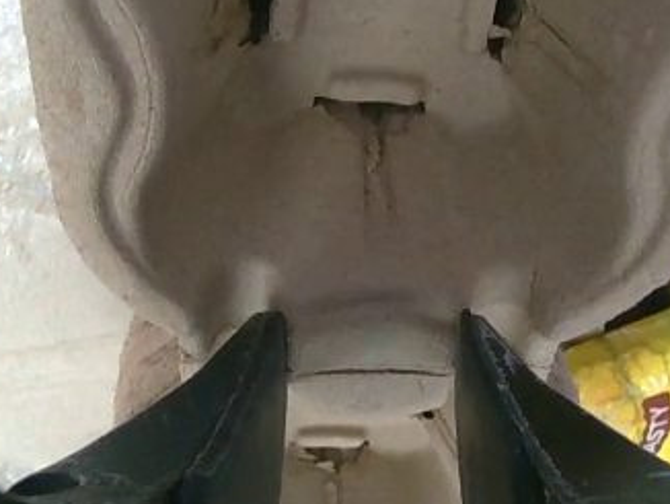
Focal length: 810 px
For the log: distance between the pulp cup carrier at column 405, row 99 and point column 202, row 418? Use a full sentence. -> The real-world distance between the pulp cup carrier at column 405, row 99 and point column 202, row 418 is approximately 0.081 metres.
How far back from the lens is point column 407, row 221? Answer in a sentence. -> The camera's distance to point column 407, row 221 comes out to 0.150 metres.
Please tell me the depth of point column 198, row 192 as seen from the camera. Use a full sentence. -> Point column 198, row 192 has a depth from the camera of 0.142 metres.
How much farther into the scene does the pulp cup carrier at column 405, row 99 lie than point column 202, row 418? Use a full sentence. -> Behind point column 202, row 418, at a greater camera distance, sits the pulp cup carrier at column 405, row 99, by 0.058 metres.
